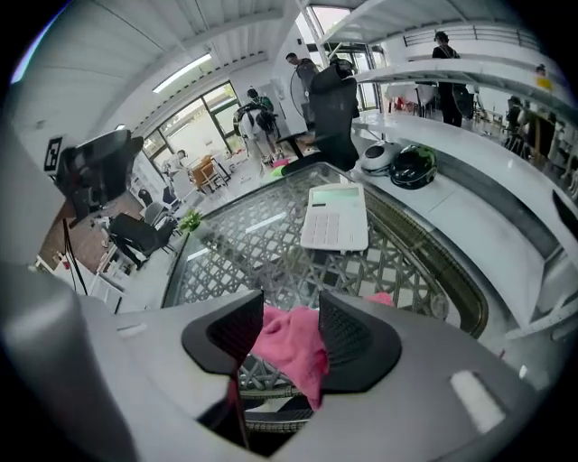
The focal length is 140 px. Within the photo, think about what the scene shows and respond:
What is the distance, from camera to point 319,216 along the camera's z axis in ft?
0.900

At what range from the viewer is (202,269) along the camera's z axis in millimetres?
324

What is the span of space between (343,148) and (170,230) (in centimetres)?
238.2

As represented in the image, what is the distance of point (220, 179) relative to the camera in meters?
3.030

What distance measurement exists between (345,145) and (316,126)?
0.443 m

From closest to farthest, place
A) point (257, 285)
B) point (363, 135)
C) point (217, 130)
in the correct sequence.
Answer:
point (257, 285)
point (363, 135)
point (217, 130)

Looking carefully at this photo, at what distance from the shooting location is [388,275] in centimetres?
17.6

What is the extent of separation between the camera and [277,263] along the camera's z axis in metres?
0.271

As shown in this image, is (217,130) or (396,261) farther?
(217,130)

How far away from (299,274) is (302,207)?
19.8 cm

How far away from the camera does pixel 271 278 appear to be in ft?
0.819

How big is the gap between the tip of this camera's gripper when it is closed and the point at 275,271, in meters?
0.157

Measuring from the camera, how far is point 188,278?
1.035 ft

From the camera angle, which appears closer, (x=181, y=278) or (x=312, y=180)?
(x=181, y=278)

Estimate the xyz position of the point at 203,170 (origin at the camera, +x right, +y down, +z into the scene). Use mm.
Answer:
(-1689, -1074, 2315)

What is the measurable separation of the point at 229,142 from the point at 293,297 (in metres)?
4.771

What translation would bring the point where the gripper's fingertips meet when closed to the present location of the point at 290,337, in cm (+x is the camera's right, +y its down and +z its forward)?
(0.8, 7.6, 2.5)

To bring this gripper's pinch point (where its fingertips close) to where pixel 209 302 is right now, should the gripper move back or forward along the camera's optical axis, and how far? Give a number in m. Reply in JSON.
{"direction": "back", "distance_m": 0.041}

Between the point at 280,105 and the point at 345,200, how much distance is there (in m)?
4.080

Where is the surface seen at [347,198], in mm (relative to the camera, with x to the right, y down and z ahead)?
(120, -58, 269)

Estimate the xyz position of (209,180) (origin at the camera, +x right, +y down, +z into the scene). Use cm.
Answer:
(-165.5, -94.7, 252.1)

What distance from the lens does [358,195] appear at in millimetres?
259

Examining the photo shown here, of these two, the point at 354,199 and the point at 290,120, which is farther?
the point at 290,120

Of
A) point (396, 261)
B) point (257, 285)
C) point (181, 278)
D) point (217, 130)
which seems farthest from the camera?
point (217, 130)

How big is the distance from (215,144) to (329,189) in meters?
4.569

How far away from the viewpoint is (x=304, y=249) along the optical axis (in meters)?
0.271

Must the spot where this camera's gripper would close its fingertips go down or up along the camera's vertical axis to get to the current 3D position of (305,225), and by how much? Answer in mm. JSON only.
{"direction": "up", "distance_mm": 54}
